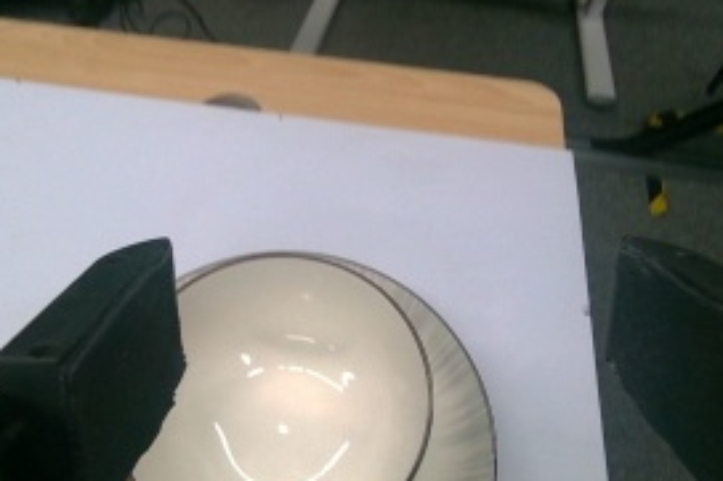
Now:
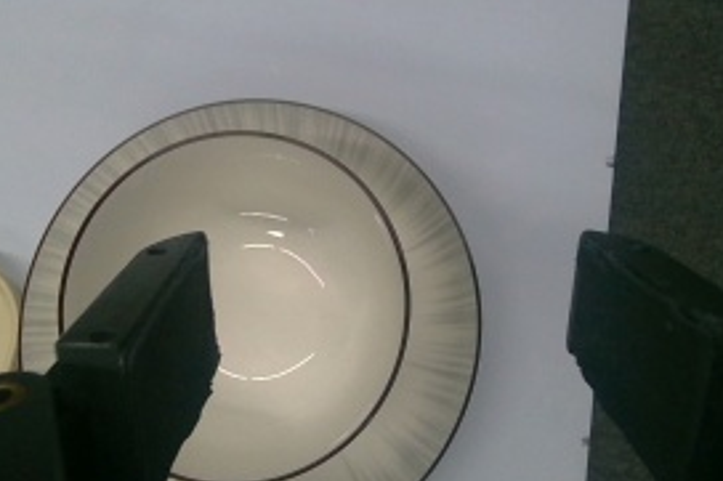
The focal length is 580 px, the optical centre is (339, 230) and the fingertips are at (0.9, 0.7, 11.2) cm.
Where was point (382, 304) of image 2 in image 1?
[403, 410]
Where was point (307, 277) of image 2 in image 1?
[331, 397]
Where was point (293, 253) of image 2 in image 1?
[320, 374]
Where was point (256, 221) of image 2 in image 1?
[286, 344]
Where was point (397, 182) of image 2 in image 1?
[410, 311]
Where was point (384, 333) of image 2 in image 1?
[406, 434]
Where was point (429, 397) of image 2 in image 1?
out of view
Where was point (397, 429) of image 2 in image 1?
out of view
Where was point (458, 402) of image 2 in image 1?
out of view
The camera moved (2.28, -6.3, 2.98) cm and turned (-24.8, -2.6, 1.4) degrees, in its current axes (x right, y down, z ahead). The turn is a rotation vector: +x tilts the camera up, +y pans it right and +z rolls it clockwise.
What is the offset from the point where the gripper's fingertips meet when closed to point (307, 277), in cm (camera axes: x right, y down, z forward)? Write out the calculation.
Match in image 1: (331, 397)
Lens distortion: small
Without the rotation = (331, 397) rotated by (24.8, 2.6, -1.4) degrees = (359, 141)
Parallax in y = 141 − 277 = -136 px
Pixels from centre = 141 − 230 = -89 px
Depth = (focal length × move down − pixels from centre × move ahead) / parallax = (580 × (-6.3) − (-89) × 2.98) / (-136) = (-3654 − (-265.22)) / (-136) = -3388.78 / (-136) = 24.9 cm
Right of the camera = (x − centre x) × depth / focal length = (307 − 339) × 24.9 / 580 = -1.4 cm
Down from the camera = (y − centre y) × depth / focal length = (277 − 230) × 24.9 / 580 = 2.0 cm
Offset = (right, down, depth) − fingertips = (-1.4, 2.0, 24.9) − (0.9, 0.7, 11.2) = (-2.3, 1.3, 13.7) cm
Between the fingers? no
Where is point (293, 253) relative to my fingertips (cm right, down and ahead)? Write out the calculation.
Match in image 1: (320, 374)
Lens distortion: small
Without the rotation = (320, 374) rotated by (24.8, 2.6, -1.4) degrees = (347, 119)
Parallax in y = 119 − 253 = -134 px
Pixels from centre = 119 − 230 = -111 px
Depth = (focal length × move down − pixels from centre × move ahead) / parallax = (580 × (-6.3) − (-111) × 2.98) / (-134) = (-3654 − (-330.78)) / (-134) = -3323.22 / (-134) = 24.8 cm
Right of the camera = (x − centre x) × depth / focal length = (293 − 339) × 24.8 / 580 = -2.0 cm
Down from the camera = (y − centre y) × depth / focal length = (253 − 230) × 24.8 / 580 = 1.0 cm
Offset = (right, down, depth) − fingertips = (-2.0, 1.0, 24.8) − (0.9, 0.7, 11.2) = (-2.9, 0.3, 13.6) cm
Between the fingers? no
